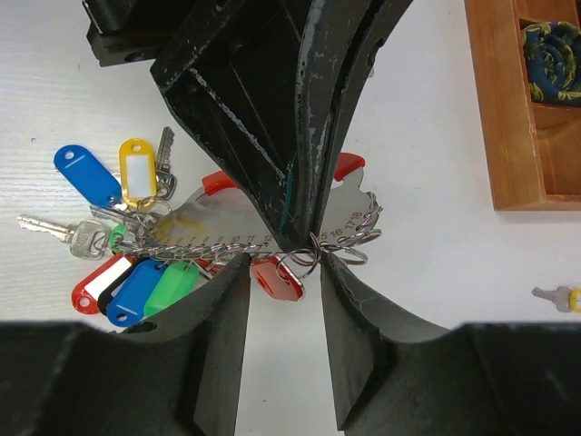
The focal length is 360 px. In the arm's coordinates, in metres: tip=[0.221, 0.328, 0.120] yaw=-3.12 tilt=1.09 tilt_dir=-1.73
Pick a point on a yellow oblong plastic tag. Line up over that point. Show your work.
Yellow oblong plastic tag: pixel (136, 152)
Spot straight below the gripper: (286, 259)
Error right in the image ≈ -0.070 m
Error up in the image ≈ 0.077 m
Image right, in the arm's axes = (cos(yaw), sin(yaw)) = (cos(-3.12), sin(-3.12)) = (-1.000, -0.022)
Image up, in the arm's axes = (-sin(yaw), cos(yaw)) = (0.022, -1.000)
Move = error right · image right + error up · image up = -0.070 · (-1.000, -0.022) + 0.077 · (0.022, -1.000) = (0.072, -0.075) m
New position = tip + move = (0.221, 0.328) + (0.072, -0.075) = (0.293, 0.253) m
Length of the move = √(0.072² + (-0.075)²) = 0.104 m
Already lined up (within 0.02 m)? 0.104 ≥ 0.02, so no
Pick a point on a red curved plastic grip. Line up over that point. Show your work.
Red curved plastic grip: pixel (219, 181)
Spot straight below the gripper: (286, 259)
Error right in the image ≈ -0.018 m
Error up in the image ≈ 0.052 m
Image right, in the arm's axes = (cos(yaw), sin(yaw)) = (cos(-3.12), sin(-3.12)) = (-1.000, -0.022)
Image up, in the arm's axes = (-sin(yaw), cos(yaw)) = (0.022, -1.000)
Move = error right · image right + error up · image up = -0.018 · (-1.000, -0.022) + 0.052 · (0.022, -1.000) = (0.019, -0.052) m
New position = tip + move = (0.221, 0.328) + (0.019, -0.052) = (0.240, 0.276) m
Length of the move = √(0.019² + (-0.052)²) = 0.055 m
Already lined up (within 0.02 m)? 0.055 ≥ 0.02, so no
